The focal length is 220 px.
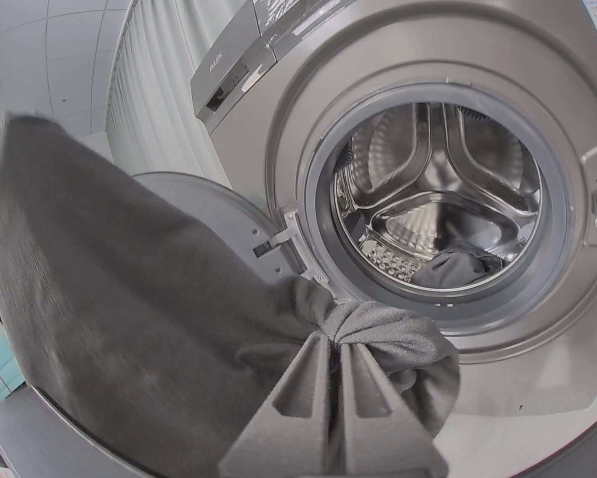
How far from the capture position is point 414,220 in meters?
0.525

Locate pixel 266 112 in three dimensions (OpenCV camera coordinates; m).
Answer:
(-0.047, -0.168, 0.267)

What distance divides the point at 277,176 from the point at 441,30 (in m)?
0.273

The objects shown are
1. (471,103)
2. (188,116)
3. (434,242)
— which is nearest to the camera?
(471,103)

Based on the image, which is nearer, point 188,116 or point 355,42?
point 355,42

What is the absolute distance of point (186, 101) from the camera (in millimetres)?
1156

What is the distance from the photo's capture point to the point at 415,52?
0.446 ft

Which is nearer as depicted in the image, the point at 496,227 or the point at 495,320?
the point at 495,320

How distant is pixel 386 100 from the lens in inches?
6.81

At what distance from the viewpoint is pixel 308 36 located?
177mm

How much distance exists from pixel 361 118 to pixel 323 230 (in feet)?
0.572

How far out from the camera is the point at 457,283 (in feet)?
1.082

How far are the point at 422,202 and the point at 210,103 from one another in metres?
0.503

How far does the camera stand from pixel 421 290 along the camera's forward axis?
1.120ft

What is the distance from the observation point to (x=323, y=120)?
0.766 ft

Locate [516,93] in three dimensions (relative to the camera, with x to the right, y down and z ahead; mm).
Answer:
(177, -118, 101)

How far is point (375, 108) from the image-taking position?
18.5cm

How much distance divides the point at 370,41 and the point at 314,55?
0.209ft

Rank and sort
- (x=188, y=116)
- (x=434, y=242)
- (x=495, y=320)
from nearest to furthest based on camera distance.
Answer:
(x=495, y=320)
(x=434, y=242)
(x=188, y=116)

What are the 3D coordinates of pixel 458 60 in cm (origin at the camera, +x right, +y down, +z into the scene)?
(13.3, -15.1, 11.8)

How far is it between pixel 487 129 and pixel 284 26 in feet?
1.405

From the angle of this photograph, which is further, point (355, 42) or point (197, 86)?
point (197, 86)

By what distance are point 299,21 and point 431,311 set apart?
430 millimetres
